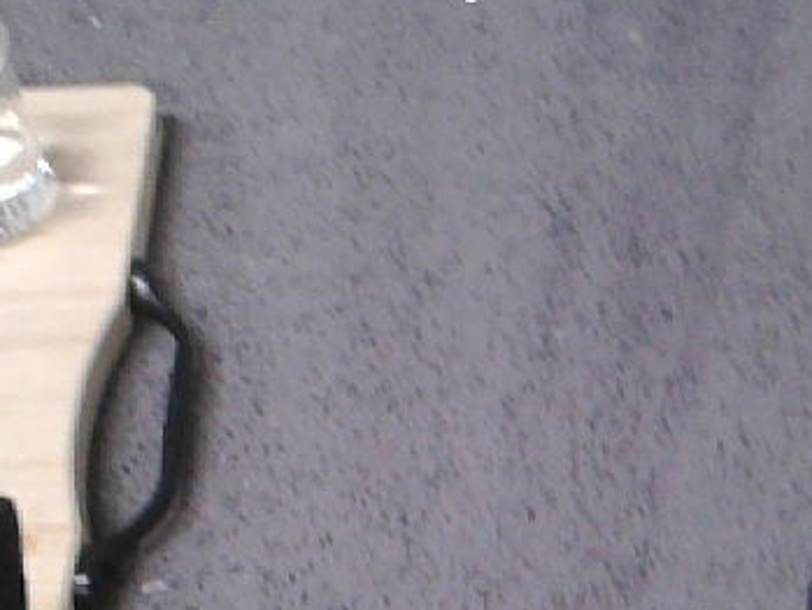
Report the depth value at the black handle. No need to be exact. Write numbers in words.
twenty-nine centimetres
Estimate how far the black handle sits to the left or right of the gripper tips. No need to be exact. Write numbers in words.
left by eight centimetres
